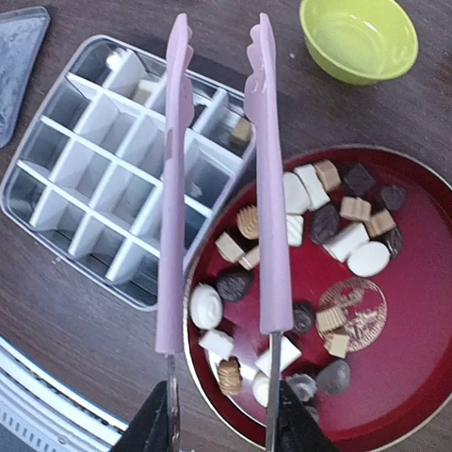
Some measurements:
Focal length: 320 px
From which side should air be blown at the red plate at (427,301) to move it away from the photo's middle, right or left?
left

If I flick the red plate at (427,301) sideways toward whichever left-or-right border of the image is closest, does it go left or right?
right

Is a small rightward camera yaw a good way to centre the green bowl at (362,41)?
yes

